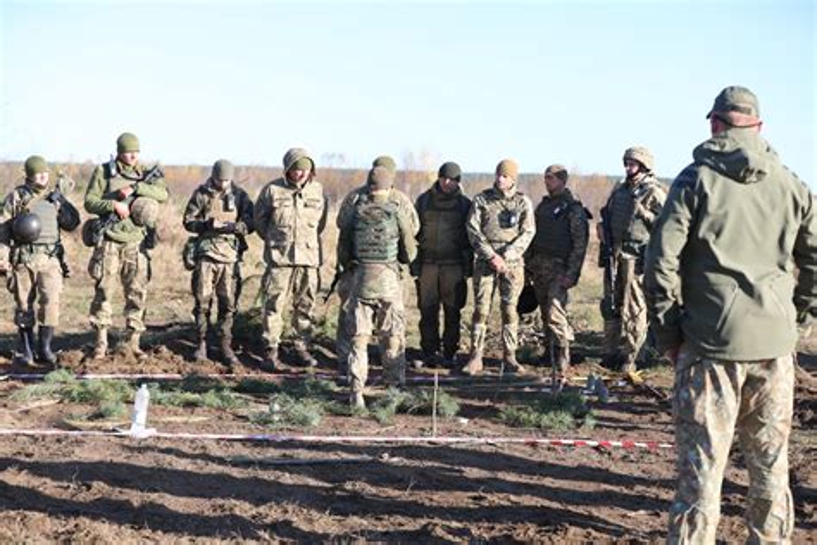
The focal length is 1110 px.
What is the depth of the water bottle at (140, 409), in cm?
914.8
